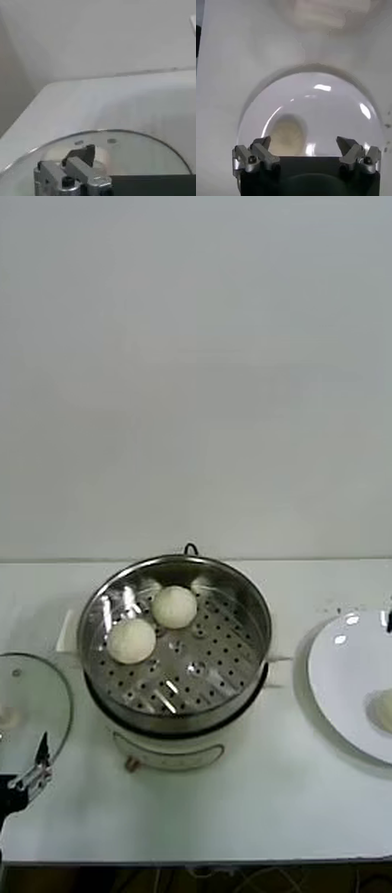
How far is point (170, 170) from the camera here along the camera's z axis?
0.358m

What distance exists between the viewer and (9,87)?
0.762m

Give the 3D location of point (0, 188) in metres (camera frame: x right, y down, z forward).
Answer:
(-0.130, 0.122, 0.399)

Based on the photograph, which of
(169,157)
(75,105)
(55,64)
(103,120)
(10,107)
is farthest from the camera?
(10,107)

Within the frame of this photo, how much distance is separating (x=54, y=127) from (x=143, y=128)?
165 mm

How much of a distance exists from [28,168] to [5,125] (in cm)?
42.5

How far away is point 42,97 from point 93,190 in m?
0.508

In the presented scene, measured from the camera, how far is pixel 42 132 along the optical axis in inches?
20.27

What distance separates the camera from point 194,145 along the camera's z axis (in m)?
0.399

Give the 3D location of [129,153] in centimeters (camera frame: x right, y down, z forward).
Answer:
(4.7, 8.1, 40.6)

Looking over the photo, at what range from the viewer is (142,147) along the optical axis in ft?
1.356

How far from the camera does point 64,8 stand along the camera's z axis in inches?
25.35

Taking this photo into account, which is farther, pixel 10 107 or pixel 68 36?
pixel 10 107

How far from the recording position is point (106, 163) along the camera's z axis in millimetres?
313

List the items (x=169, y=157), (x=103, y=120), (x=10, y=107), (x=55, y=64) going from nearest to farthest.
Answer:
(x=169, y=157) → (x=103, y=120) → (x=55, y=64) → (x=10, y=107)

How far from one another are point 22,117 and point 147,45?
32.1 cm

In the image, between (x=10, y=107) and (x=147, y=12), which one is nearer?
(x=147, y=12)

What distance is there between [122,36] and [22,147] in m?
0.335

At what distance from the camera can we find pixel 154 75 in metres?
0.654

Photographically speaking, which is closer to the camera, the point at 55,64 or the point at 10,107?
the point at 55,64

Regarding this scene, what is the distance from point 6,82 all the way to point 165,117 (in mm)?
457

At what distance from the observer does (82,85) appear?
673mm

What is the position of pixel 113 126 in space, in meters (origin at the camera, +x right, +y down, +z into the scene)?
(0.029, 0.050, 0.487)
